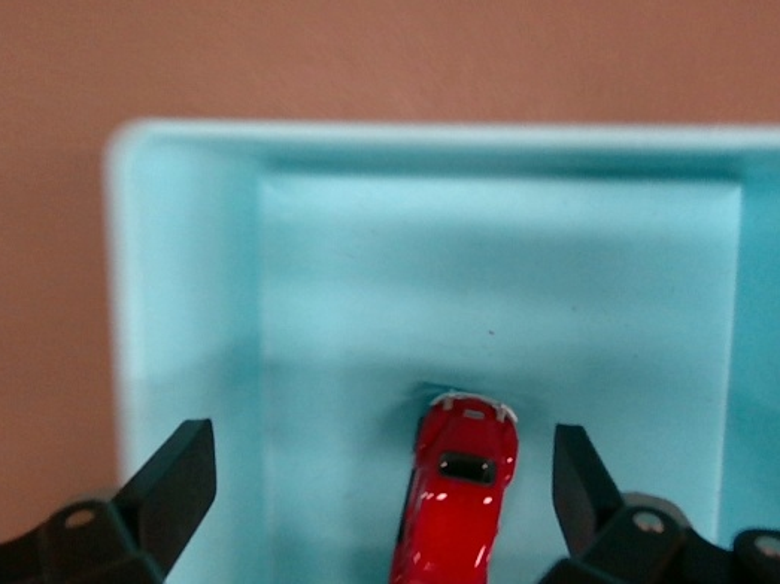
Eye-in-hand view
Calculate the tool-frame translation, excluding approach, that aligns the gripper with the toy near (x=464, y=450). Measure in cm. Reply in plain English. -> To line the gripper up with the toy near (x=464, y=450) in its own frame, it should move 2.6 cm to the right and 3.6 cm down.
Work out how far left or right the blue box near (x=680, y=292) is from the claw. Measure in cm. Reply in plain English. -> The lateral offset of the blue box near (x=680, y=292) from the gripper fingertips is 12.6 cm to the right.
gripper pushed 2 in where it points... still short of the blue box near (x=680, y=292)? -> yes
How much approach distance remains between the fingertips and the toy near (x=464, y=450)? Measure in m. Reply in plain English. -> The forward distance from the fingertips along the approach axis to the toy near (x=464, y=450) is 0.061 m.
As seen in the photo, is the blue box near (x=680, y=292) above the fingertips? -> Yes.
